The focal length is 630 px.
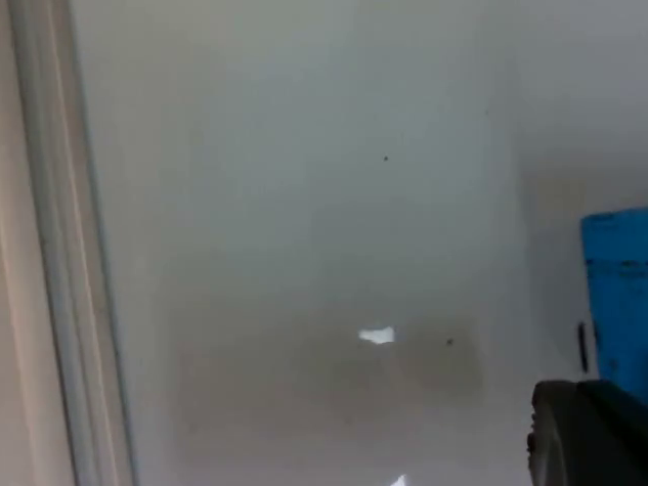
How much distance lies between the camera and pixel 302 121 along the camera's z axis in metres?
0.147

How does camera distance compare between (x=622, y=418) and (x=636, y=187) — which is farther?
(x=636, y=187)

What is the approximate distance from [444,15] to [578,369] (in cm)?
9.6

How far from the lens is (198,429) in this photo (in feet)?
0.442

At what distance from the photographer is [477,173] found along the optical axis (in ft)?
0.519

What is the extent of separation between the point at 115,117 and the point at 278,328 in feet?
0.190

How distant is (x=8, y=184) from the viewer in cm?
12.9

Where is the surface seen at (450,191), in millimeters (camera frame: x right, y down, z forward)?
(31, -13, 156)

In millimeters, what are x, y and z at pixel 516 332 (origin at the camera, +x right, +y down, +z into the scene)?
(48, 22, 158)

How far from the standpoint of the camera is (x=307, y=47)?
0.149 m

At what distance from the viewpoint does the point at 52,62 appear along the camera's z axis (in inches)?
5.26

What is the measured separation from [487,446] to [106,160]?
0.363 ft

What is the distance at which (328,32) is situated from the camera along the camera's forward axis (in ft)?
0.493

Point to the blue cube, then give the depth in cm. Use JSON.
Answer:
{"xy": [618, 290], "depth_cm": 14.5}

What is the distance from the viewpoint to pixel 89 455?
0.423 ft

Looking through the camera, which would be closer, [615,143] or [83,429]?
[83,429]

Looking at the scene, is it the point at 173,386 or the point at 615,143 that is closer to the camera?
the point at 173,386

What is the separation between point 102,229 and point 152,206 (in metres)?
0.011
